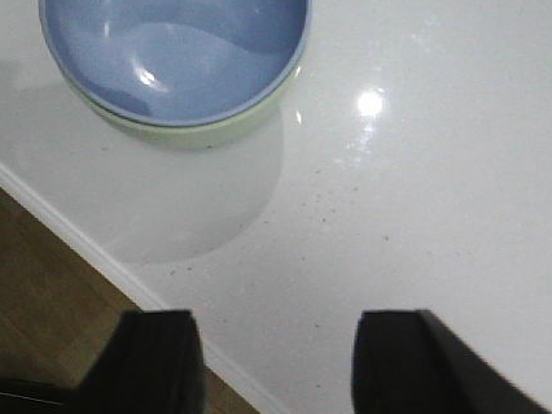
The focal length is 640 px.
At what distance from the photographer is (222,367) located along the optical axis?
0.32 m

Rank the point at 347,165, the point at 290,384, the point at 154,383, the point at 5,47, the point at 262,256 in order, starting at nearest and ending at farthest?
1. the point at 154,383
2. the point at 290,384
3. the point at 262,256
4. the point at 347,165
5. the point at 5,47

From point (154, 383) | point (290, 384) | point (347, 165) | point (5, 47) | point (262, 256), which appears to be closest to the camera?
point (154, 383)

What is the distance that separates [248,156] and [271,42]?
0.07 m

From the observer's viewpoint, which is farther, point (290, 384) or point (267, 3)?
point (267, 3)

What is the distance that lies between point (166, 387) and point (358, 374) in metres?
0.04

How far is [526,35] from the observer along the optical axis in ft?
1.31

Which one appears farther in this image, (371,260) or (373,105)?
(373,105)

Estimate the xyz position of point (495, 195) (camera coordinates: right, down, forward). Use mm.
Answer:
(121, -7, 356)

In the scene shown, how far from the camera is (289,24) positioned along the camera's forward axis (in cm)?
33.8

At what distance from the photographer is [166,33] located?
0.37 meters

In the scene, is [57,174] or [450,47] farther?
[450,47]

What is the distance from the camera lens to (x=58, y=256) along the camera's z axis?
111.8cm

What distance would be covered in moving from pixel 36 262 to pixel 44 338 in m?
0.13

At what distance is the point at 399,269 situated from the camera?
13.34 inches

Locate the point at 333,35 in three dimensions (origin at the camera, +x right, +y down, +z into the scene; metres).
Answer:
(0.036, -0.107, 0.397)

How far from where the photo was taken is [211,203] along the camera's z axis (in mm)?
351

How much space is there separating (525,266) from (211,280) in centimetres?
16.5

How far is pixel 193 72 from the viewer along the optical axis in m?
0.36

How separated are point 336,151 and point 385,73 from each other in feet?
0.20

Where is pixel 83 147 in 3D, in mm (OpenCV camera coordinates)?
(-110, -34, 363)

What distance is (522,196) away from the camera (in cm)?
35.6

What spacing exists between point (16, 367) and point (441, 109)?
904 mm
